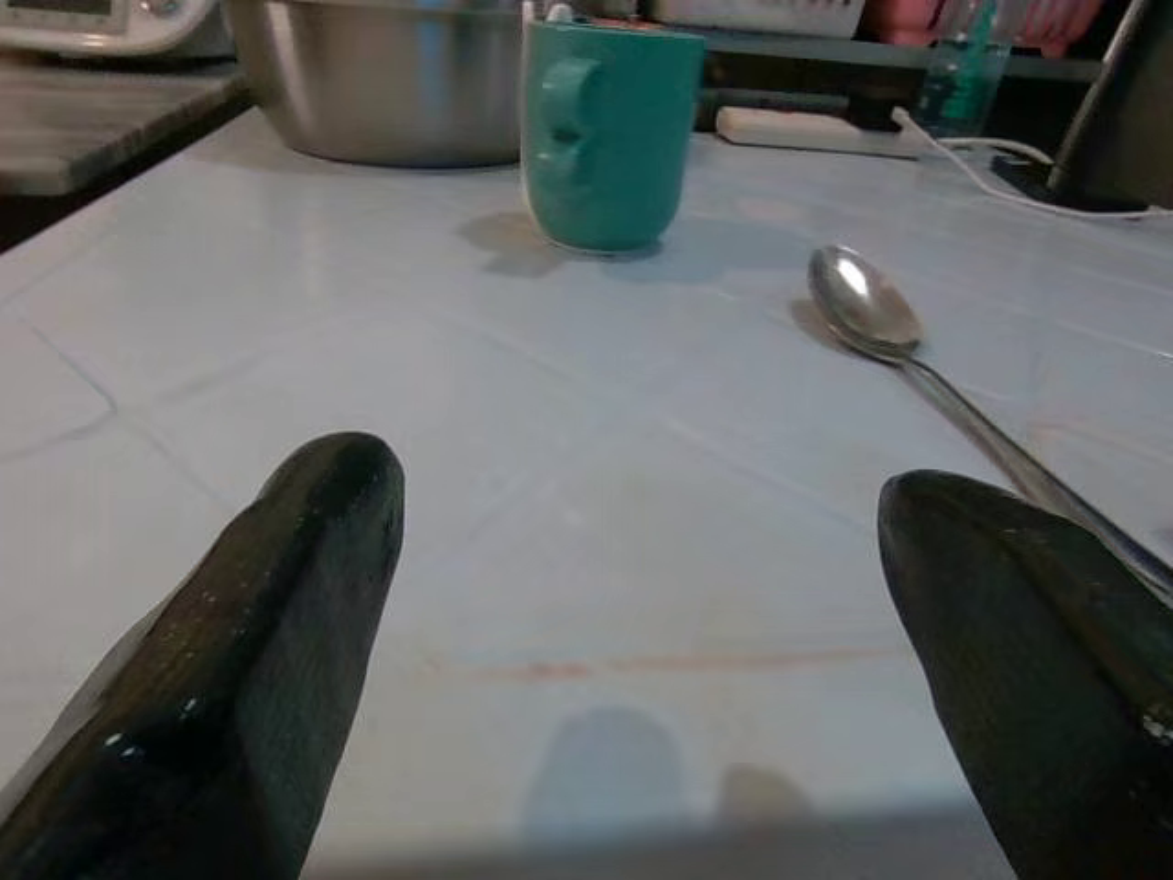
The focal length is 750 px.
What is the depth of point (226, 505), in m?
0.173
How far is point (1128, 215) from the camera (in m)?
0.528
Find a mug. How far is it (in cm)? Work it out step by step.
Position in the image: (609, 132)
Edge pixels: (522, 120), (686, 150)
Apparent span = sqrt((686 - 522)^2 + (150 - 120)^2) = 167 px
True span ≈ 7.4 cm
Distance = focal length * true span / apparent span = 750 * 7.4 / 167 = 33.2 cm
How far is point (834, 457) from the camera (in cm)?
21.5
